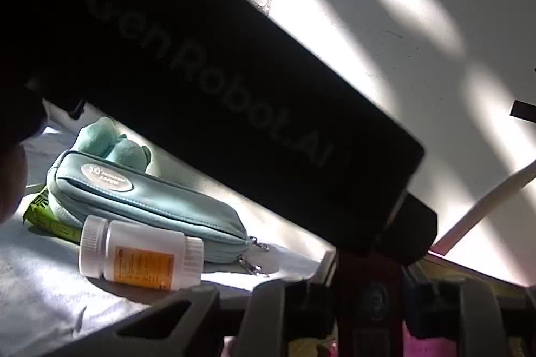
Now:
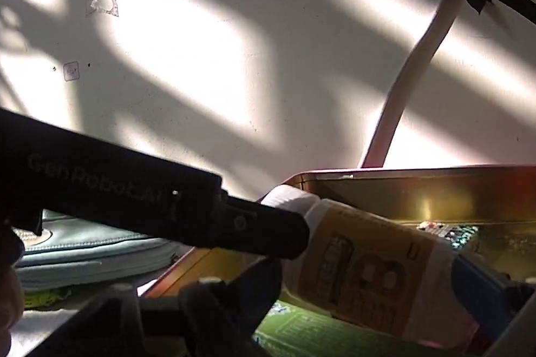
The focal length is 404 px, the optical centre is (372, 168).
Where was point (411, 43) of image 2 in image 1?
[513, 168]
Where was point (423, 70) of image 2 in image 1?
[512, 192]
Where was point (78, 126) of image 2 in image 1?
hidden
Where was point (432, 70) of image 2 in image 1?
[519, 195]
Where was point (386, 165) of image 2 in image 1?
[451, 256]
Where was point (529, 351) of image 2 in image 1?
on the gripper
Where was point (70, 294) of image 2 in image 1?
hidden
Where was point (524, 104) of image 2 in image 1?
out of view
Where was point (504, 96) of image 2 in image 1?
out of view
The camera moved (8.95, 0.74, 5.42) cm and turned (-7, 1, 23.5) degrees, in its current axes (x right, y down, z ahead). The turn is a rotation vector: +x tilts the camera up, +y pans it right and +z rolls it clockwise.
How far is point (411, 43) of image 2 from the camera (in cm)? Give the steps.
In image 1: (513, 168)
Lens distortion: too large to triangulate
Depth ≈ 37.9 cm
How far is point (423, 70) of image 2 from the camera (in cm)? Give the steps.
In image 1: (512, 192)
Lens distortion: too large to triangulate
Depth ≈ 38.6 cm
